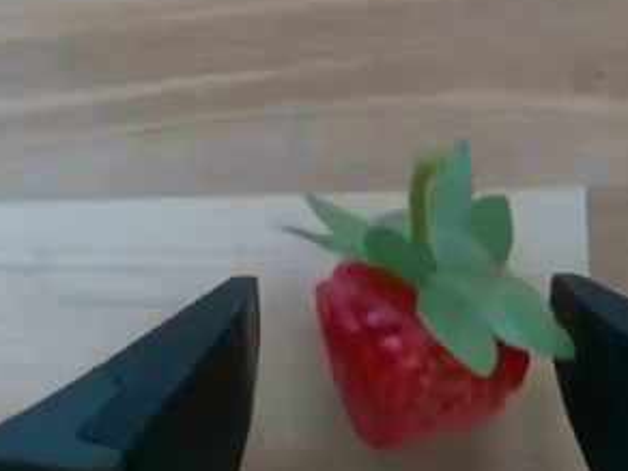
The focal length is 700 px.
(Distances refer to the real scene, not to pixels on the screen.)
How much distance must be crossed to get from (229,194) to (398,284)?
0.048 meters

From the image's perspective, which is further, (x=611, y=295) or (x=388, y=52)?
(x=388, y=52)

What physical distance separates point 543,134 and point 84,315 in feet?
0.303

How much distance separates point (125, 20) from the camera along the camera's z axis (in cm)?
13.7

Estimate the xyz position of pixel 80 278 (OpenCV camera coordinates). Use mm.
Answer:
(-44, 8, 136)

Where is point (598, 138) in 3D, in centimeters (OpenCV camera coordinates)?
(5.3, -1.8, 12.5)

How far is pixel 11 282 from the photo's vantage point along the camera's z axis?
0.137 meters

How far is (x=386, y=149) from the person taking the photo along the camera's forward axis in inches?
5.11

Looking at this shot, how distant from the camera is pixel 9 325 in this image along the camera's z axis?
13.7cm

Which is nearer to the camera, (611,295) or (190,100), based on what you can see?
(611,295)

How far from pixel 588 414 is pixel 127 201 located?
8.9cm

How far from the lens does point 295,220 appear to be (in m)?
0.131

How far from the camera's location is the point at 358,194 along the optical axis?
130mm

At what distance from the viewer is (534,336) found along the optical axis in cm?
9.2

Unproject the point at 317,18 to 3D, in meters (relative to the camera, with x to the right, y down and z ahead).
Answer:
(0.001, -0.041, 0.130)

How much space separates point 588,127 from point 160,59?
82 millimetres

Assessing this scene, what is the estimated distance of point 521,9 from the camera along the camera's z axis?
0.126 m

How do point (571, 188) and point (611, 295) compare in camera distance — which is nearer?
point (611, 295)

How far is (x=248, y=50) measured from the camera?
0.133 metres

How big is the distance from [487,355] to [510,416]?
1.63 inches

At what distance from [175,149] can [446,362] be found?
0.225ft
